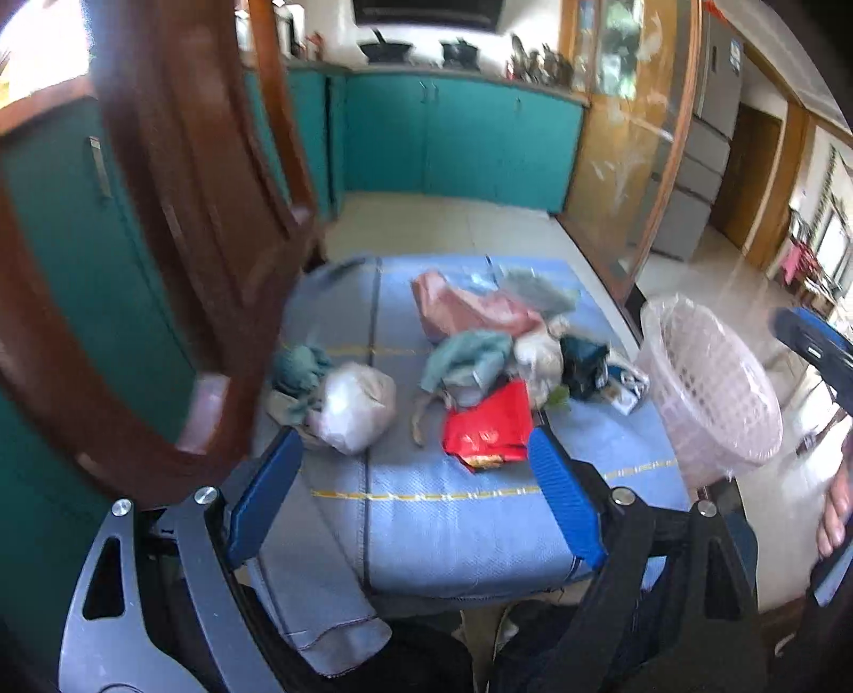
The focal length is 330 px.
Question: Does the red packet at (488, 427) come in wider than 100 mm?
1) No
2) Yes
Answer: 1) No

Question: To get the dark wooden chair at (176, 240) onto the red packet at (488, 427), is the required image direction down or up?
1) down
2) up
Answer: 1) down

Question: is the pink bag at (464, 309) down or up from the red packet at (488, 427) in the photo? pick one
1) down
2) up
Answer: 2) up

Question: The dark wooden chair at (176, 240): which way does the red packet at (488, 427) have to move to get there, right or left?
1) right
2) left
Answer: 2) left

Question: If the robot picked up the dark wooden chair at (176, 240) and carried it to the pink bag at (464, 309), would that object end up farther from the camera or closer to it than where it started?
1) farther
2) closer
Answer: 1) farther

